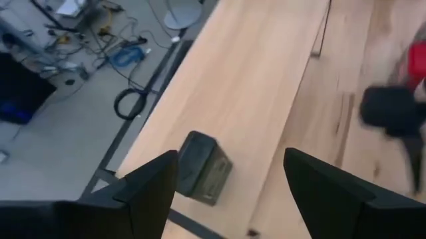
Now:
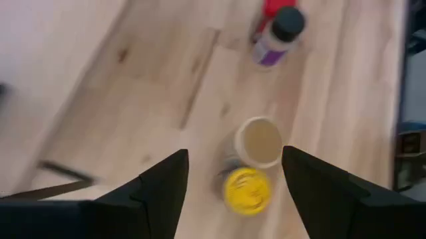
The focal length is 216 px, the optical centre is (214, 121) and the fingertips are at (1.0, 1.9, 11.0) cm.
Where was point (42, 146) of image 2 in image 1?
[251, 217]
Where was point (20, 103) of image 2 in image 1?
[238, 176]
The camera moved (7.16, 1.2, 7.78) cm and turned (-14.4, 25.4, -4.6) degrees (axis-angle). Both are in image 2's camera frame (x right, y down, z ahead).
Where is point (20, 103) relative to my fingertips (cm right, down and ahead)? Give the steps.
Same point in image 1: (238, 176)
Lens distortion: small
With the camera's turn undone = (238, 176) rotated by (14.4, -25.4, 4.6) degrees = (137, 119)
Disparity in x = 137 - 20 = 117 px
Pixels from centre = 137 - 214 = -77 px
Depth = (focal length · move right - pixels from centre · move ahead) / disparity = (216 · 7.16 - (-77) · 7.78) / 117 = (1546.56 - (-599.06)) / 117 = 2145.62 / 117 = 18.3 cm
Right of the camera ≈ -16.6 cm
Down from the camera ≈ -1.5 cm
Offset = (right, down, depth) - fingertips = (-16.6, -1.5, 18.3) - (1.0, 1.9, 11.0) = (-17.6, -3.4, 7.3) cm
If I closed now, would that point be between the fingertips? no
